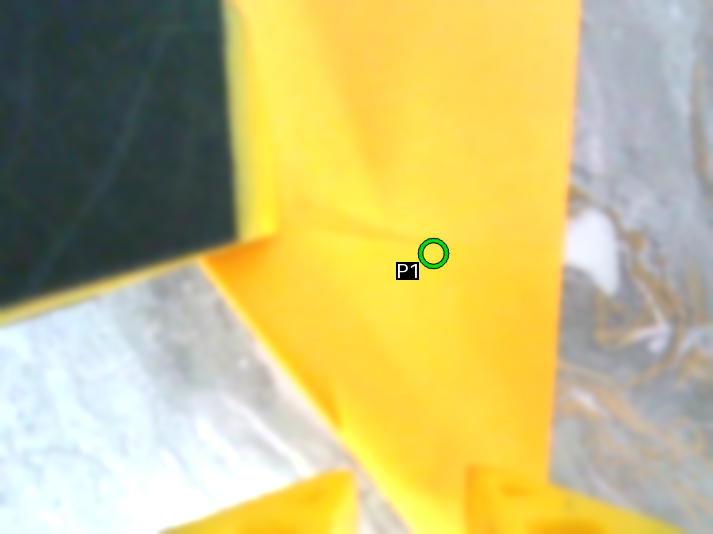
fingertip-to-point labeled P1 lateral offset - Right 0.005 m.
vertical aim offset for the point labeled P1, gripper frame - Up 0.031 m.
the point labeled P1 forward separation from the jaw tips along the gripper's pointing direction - 0.047 m.
